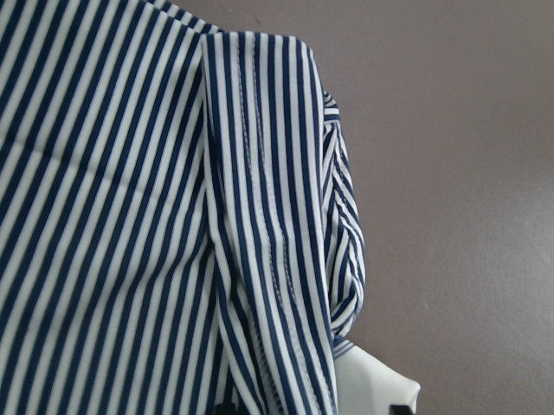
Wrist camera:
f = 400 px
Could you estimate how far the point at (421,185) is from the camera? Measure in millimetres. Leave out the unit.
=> 229
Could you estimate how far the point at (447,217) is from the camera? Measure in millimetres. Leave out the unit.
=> 232
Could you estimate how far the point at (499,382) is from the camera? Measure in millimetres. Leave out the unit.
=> 219
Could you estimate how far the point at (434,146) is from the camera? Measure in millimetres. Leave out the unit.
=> 242
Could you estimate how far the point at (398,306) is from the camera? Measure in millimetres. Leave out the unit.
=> 202
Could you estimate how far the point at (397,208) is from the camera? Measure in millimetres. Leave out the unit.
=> 217
